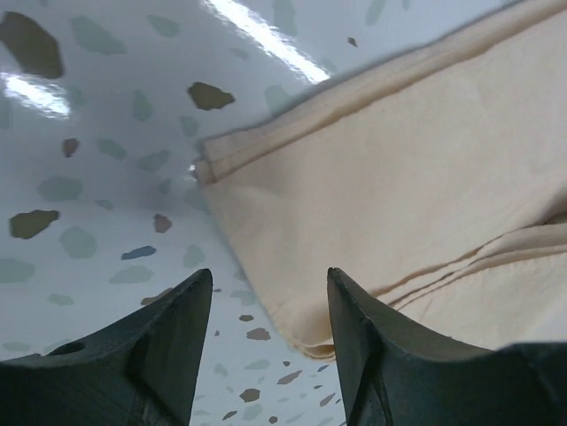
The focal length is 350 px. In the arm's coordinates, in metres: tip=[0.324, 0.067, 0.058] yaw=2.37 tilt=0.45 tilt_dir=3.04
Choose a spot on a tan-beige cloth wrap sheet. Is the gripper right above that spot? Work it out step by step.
Tan-beige cloth wrap sheet: pixel (416, 177)
Going straight down, the gripper lands at: (242, 218)
Error right in the picture ≈ 0.113 m
Error up in the picture ≈ 0.005 m
Picture right, in the arm's axes = (cos(yaw), sin(yaw)) = (cos(2.37), sin(2.37)) = (-0.717, 0.697)
Picture up, in the arm's axes = (-sin(yaw), cos(yaw)) = (-0.697, -0.717)
Move = error right × picture right + error up × picture up = 0.113 × (-0.717, 0.697) + 0.005 × (-0.697, -0.717) = (-0.085, 0.075) m
Target = tip + move = (0.324, 0.067) + (-0.085, 0.075) = (0.239, 0.142) m
Distance to move = √((-0.085)² + 0.075²) = 0.113 m
Lined up (within 0.02 m)? 0.113 ≥ 0.02, so no
